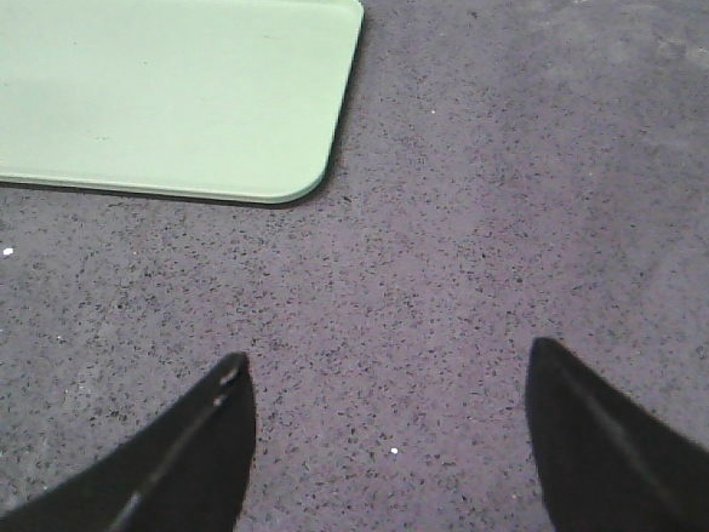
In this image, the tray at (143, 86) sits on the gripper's left.
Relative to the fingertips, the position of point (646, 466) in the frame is lower.
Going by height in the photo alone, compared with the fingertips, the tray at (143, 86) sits higher.
